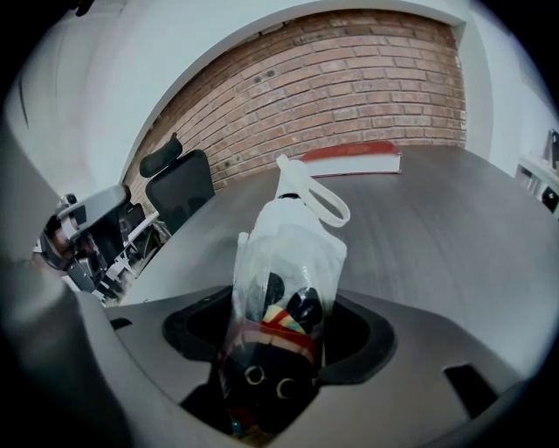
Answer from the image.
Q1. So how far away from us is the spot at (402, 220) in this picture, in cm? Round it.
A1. 16 cm.

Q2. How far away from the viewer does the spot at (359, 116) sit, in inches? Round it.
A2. 18 in.

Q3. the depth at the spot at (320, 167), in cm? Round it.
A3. 34 cm.

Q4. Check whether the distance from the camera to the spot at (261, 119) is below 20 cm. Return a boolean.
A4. False

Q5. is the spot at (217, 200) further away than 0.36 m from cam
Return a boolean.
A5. True

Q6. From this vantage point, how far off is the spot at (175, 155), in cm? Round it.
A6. 59 cm.

